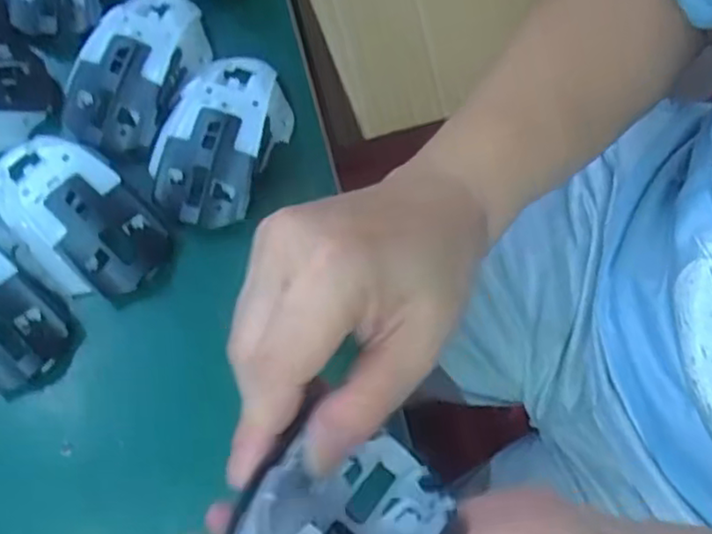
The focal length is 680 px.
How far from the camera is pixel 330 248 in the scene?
231mm

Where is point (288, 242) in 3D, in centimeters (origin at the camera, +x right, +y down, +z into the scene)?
(-2.5, -0.9, 24.4)

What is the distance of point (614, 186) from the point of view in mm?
461

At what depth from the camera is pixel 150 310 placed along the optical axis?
1.286 ft

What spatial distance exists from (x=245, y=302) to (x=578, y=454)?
31.4cm

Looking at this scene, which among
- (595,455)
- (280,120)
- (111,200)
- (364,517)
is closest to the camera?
(364,517)

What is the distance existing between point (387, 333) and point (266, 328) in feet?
0.157

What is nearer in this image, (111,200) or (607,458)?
(111,200)

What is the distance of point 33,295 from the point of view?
0.358m

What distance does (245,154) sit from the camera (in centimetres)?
38.1

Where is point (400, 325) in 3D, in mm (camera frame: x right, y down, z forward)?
(16, 22, 255)

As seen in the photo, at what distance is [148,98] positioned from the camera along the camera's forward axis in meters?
0.399

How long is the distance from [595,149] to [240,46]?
0.228 m

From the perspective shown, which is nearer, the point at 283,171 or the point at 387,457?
the point at 387,457

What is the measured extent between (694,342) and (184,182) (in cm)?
29.2

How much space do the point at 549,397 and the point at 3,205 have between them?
38.5cm

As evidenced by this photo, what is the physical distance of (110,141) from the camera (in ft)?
1.330

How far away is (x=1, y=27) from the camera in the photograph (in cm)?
42.3

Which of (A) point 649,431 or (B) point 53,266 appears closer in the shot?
(B) point 53,266

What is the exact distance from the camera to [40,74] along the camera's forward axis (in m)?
0.427

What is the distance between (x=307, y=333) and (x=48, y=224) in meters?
0.206

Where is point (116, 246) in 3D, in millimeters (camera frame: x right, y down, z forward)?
(-133, -11, 372)

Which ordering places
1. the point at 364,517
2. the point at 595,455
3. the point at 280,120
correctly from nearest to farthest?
the point at 364,517
the point at 280,120
the point at 595,455
